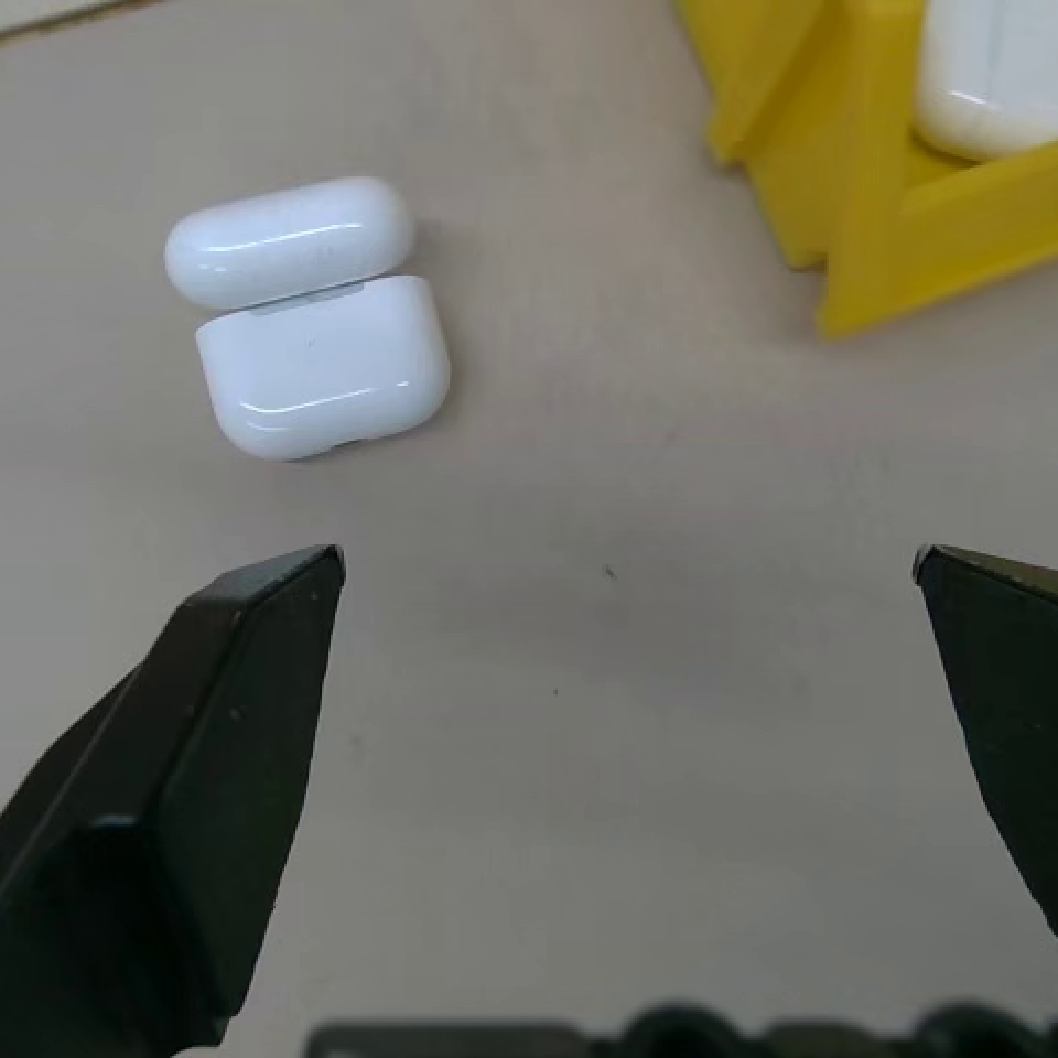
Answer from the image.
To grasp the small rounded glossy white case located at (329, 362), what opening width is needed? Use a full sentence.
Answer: The real-world width of the small rounded glossy white case located at (329, 362) is close to 1.9 inches.
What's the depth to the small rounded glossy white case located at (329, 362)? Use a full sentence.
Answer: In camera coordinates, the small rounded glossy white case located at (329, 362) has a depth of 6.7 inches.
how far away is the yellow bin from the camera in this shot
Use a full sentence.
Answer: The distance between the lens and the yellow bin is 6.6 inches.
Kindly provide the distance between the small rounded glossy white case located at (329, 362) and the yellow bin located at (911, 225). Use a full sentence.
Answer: The vector from the small rounded glossy white case located at (329, 362) to the yellow bin located at (911, 225) has a length of 4.6 inches.
